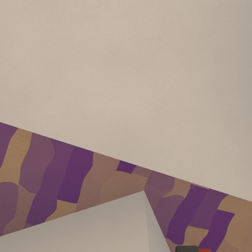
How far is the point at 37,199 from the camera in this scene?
0.221 meters

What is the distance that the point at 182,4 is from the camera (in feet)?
0.592

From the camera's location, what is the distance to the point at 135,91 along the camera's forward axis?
196 millimetres

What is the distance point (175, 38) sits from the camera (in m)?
0.186

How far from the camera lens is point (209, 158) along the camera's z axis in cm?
21.1

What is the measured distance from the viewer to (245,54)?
19.0 cm

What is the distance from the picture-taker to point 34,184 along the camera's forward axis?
217mm

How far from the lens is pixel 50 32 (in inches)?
7.26

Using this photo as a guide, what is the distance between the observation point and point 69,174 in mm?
215
